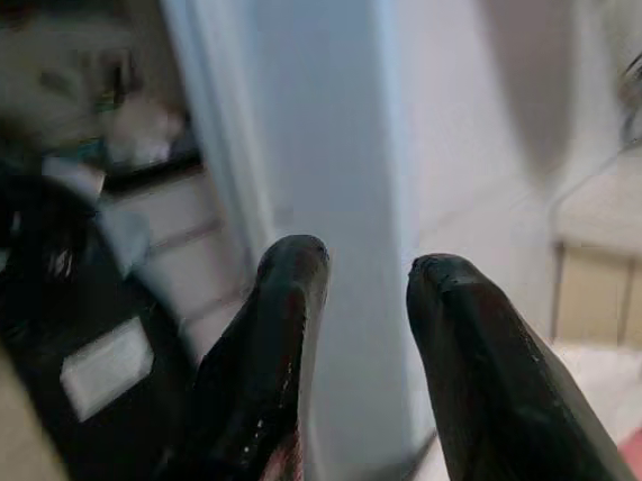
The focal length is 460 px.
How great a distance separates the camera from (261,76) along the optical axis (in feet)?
0.90

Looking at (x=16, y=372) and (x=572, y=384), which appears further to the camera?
(x=16, y=372)

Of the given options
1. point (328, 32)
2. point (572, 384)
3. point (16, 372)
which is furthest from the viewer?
point (16, 372)

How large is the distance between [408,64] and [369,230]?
8.9cm

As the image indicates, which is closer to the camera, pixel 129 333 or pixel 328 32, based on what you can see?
pixel 328 32

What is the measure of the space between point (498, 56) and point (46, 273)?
34.3 centimetres

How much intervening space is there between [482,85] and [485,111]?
1.6cm

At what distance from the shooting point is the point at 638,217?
1.177ft

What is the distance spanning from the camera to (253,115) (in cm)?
29.4

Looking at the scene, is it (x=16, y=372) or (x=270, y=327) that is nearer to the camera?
(x=270, y=327)

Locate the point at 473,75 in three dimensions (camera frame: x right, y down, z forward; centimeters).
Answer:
(8.9, -9.6, 25.8)

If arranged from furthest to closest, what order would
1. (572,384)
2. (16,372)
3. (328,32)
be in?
1. (16,372)
2. (328,32)
3. (572,384)

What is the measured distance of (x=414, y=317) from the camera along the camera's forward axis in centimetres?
9.5

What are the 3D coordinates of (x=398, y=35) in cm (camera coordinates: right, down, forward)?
(3.7, -9.6, 20.9)

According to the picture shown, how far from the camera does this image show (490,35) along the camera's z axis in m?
0.26

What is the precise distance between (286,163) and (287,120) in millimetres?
28

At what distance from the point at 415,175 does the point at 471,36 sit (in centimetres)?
8.7

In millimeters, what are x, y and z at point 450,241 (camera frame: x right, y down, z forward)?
(81, 0, 281)

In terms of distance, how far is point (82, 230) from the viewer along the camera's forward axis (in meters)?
0.35

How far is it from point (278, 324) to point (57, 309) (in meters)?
0.33

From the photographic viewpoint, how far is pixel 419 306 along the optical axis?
0.09 metres

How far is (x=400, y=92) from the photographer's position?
8.58 inches

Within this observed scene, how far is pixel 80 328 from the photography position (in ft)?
1.13
